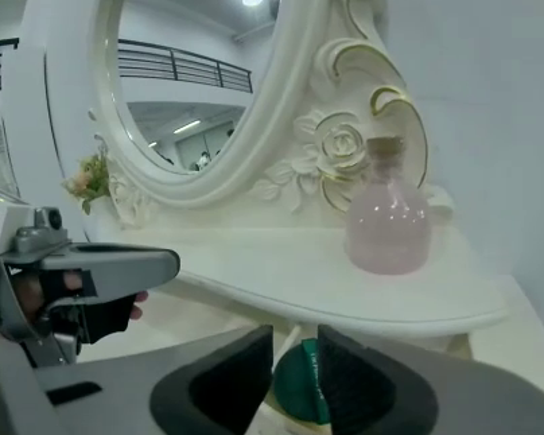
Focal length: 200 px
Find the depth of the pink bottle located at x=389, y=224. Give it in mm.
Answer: 135 mm
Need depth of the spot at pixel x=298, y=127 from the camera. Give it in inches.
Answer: 8.4 in
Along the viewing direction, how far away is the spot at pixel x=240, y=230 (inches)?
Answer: 12.0 in
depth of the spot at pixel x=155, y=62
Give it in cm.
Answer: 322.9 cm
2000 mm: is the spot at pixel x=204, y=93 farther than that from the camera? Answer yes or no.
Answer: yes
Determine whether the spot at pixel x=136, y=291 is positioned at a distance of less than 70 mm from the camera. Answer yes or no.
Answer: no
